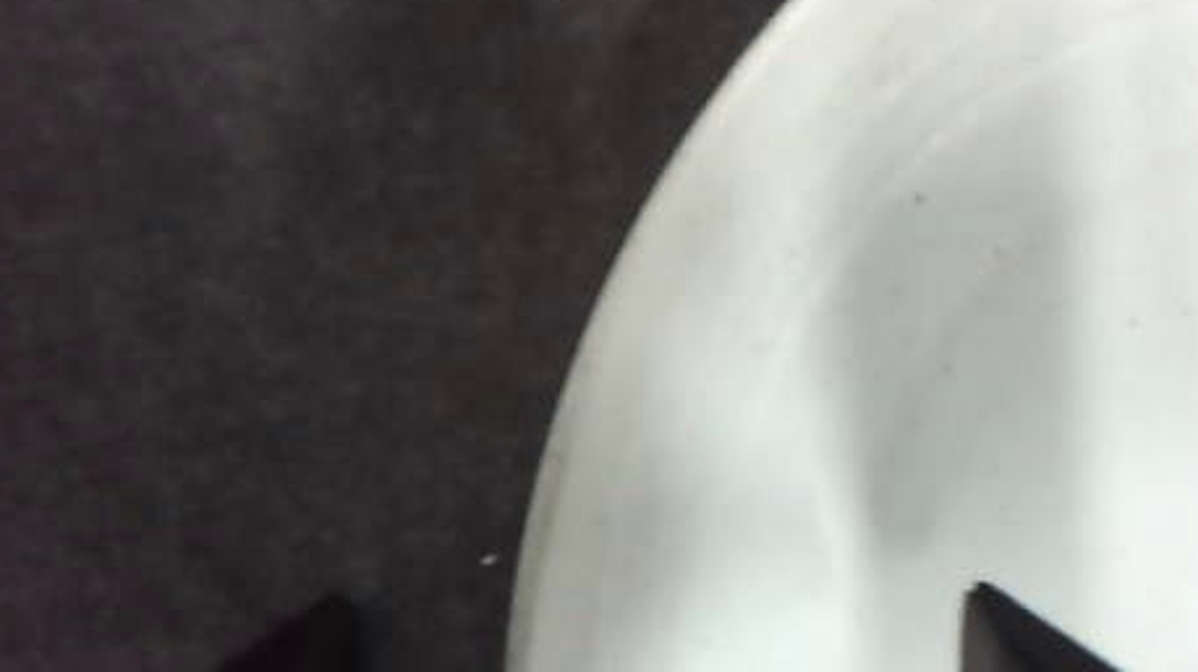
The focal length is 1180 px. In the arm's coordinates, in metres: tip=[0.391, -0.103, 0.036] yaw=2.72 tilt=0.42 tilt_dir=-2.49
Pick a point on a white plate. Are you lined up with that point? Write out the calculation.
White plate: at (1052, 273)
Going straight down, the gripper lands at: (669, 621)
Offset right in the image ≈ 0.048 m
Offset up in the image ≈ 0.038 m
Image right, in the arm's axes = (cos(yaw), sin(yaw)) = (cos(2.72), sin(2.72)) = (-0.912, 0.409)
Image up, in the arm's axes = (-sin(yaw), cos(yaw)) = (-0.409, -0.912)
Move = offset right × image right + offset up × image up = 0.048 × (-0.912, 0.409) + 0.038 × (-0.409, -0.912) = (-0.059, -0.015) m
Target = tip + move = (0.391, -0.103) + (-0.059, -0.015) = (0.332, -0.118) m
Length of the move = √((-0.059)² + (-0.015)²) = 0.061 m
Lined up (within 0.02 m)? 0.061 ≥ 0.02, so no
